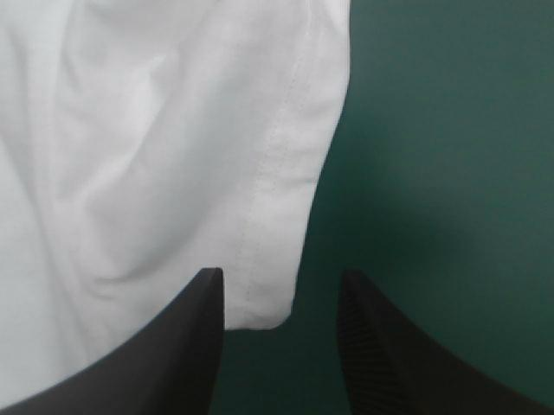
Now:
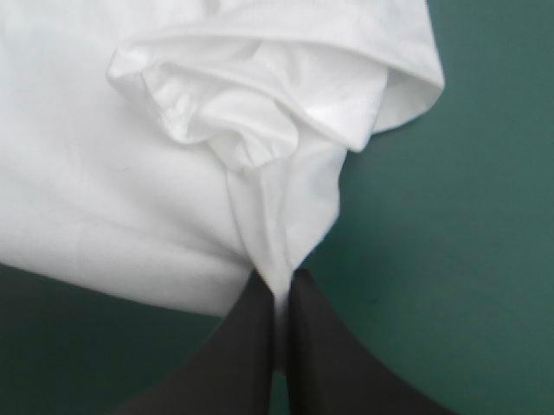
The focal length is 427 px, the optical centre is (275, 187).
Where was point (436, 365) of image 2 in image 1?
out of view
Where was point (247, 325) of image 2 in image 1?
on the gripper
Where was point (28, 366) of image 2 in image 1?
out of view
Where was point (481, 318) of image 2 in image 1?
out of view
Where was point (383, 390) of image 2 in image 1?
on the gripper
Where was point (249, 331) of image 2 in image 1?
on the gripper
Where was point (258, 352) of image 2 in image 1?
on the gripper
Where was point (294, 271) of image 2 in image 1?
on the gripper
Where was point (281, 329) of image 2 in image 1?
on the gripper
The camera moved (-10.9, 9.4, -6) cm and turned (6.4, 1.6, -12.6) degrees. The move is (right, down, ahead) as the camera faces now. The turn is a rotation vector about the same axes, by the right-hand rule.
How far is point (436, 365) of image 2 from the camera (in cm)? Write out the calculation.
Same point in image 1: out of view, so can't triangulate
Depth ~ 22.1 cm
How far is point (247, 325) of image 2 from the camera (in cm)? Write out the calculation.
Same point in image 1: it moves with the camera, so can't triangulate
Depth ~ 8.7 cm
